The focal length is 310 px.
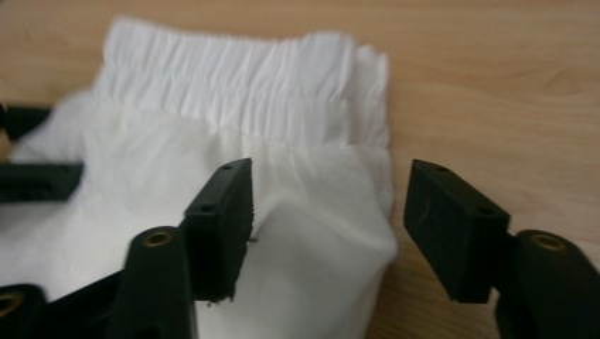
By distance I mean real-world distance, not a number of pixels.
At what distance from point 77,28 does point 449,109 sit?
34.5cm

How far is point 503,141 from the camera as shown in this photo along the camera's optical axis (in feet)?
0.42

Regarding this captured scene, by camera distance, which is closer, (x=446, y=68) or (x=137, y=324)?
(x=137, y=324)

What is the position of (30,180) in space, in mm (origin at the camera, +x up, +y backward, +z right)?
(-5, -147, -129)

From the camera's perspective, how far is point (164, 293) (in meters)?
0.05

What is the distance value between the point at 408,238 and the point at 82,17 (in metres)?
0.37

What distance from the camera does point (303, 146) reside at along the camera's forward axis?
0.12 metres

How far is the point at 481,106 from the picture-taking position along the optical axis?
0.14 meters

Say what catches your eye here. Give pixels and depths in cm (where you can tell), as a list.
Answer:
- gathered elastic waistband (234,85)
- cloth (212,141): 15.6 cm

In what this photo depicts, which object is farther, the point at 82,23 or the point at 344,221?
the point at 82,23

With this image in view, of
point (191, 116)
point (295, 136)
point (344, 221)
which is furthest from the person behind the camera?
point (191, 116)

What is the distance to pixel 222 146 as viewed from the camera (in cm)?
15.2

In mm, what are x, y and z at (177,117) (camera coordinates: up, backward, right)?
(28, -170, -67)

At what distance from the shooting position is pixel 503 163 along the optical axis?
0.12 meters

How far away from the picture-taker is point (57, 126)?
18.3 cm

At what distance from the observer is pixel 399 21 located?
0.585 feet

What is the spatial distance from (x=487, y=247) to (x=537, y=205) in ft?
0.21

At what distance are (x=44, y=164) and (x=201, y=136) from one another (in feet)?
0.26
